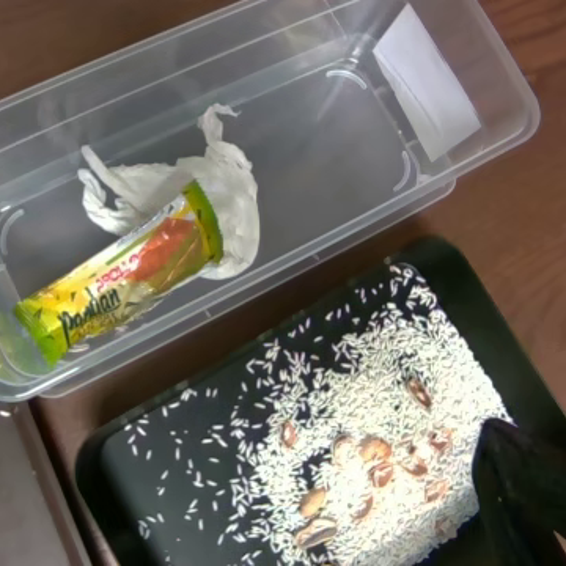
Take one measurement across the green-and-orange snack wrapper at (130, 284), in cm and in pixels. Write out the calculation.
True size ≈ 4.3 cm
Opposite edges: (106, 249), (147, 308)
Size in the image = √((147 − 106)² + (308 − 249)²) = 72 px
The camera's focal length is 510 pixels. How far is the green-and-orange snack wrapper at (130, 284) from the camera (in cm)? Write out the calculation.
Distance from the camera = focal length × true size / size in the image = 510 × 4.3 / 72 = 30.5 cm
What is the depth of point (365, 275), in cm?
35.3
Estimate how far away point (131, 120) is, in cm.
32.3
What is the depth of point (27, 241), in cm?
33.3
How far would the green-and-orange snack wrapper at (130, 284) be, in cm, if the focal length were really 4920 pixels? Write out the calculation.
Distance from the camera = focal length × true size / size in the image = 4920 × 4.3 / 72 = 293.8 cm
